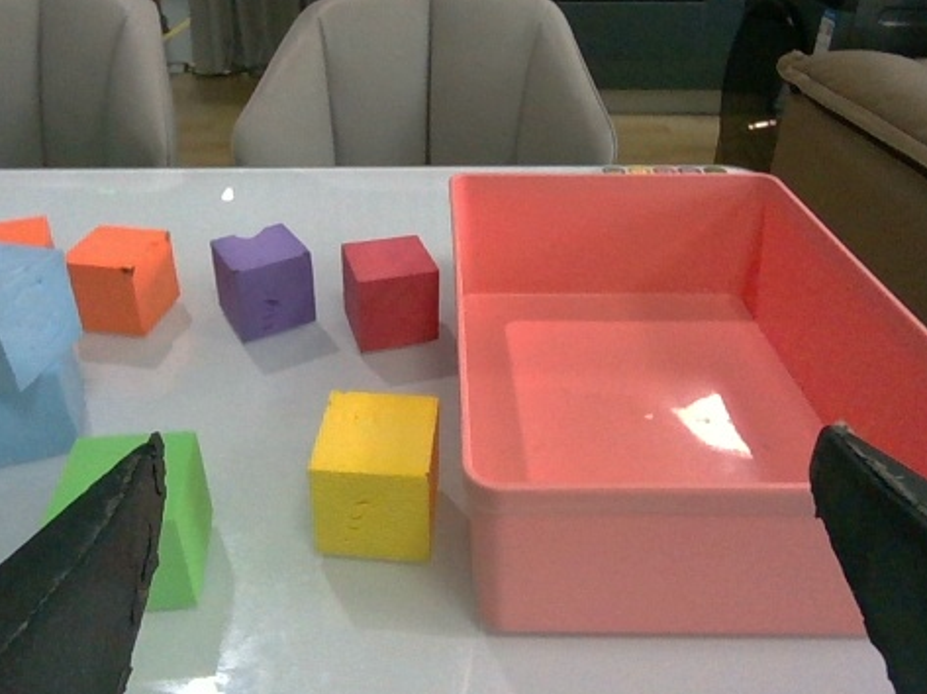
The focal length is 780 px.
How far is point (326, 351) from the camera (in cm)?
57.4
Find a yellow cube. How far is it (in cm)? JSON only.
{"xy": [377, 449], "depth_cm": 38.9}
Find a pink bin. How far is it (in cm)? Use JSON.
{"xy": [663, 332], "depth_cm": 58.2}
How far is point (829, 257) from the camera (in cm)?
49.3
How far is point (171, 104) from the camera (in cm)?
104.4
